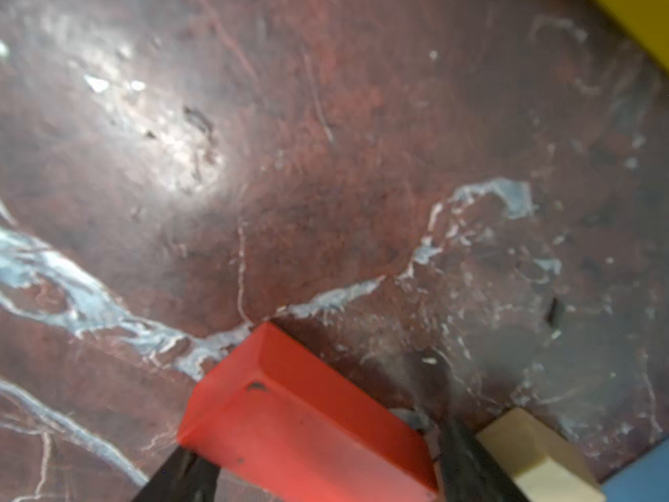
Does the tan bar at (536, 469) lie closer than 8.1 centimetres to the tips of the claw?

yep

